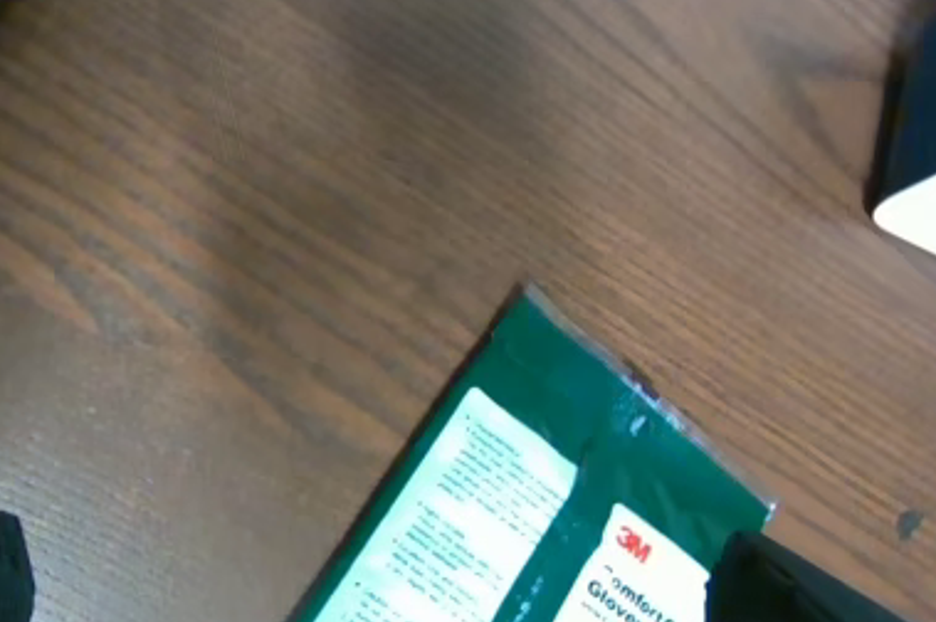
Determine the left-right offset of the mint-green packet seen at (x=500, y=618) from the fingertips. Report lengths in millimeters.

42 mm right

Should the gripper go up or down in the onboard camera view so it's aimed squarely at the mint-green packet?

down

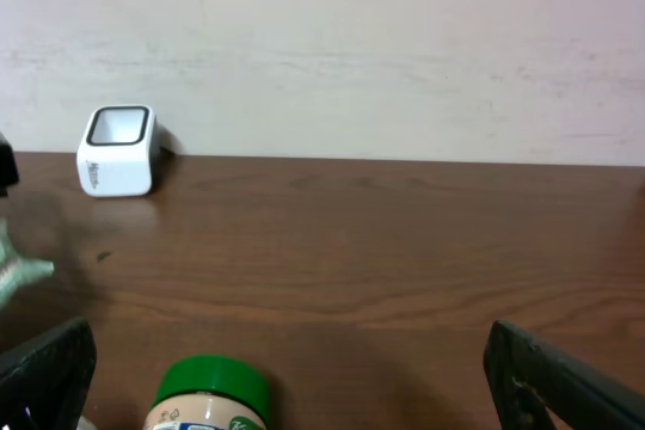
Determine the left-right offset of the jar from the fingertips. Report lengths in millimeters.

36 mm left

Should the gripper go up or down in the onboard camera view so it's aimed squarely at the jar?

down

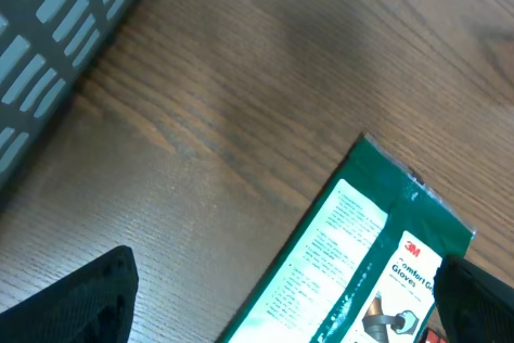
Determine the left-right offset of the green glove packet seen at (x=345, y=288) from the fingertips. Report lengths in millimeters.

43 mm right

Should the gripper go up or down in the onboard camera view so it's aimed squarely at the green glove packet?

down

